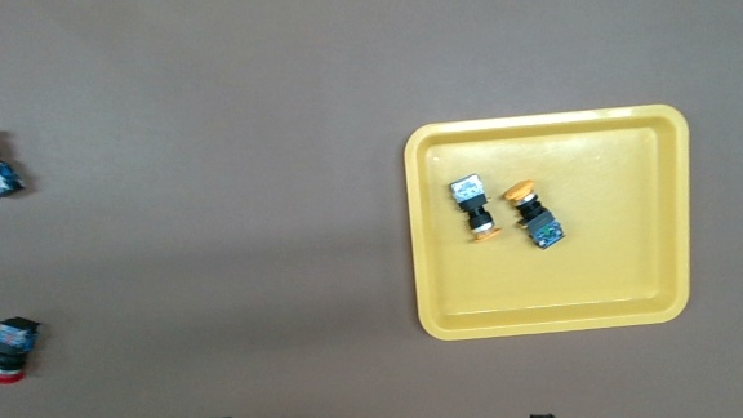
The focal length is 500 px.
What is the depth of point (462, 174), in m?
0.616
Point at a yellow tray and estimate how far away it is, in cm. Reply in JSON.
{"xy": [609, 169], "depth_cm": 61.3}
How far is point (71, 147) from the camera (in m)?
0.613
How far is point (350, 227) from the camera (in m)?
0.627
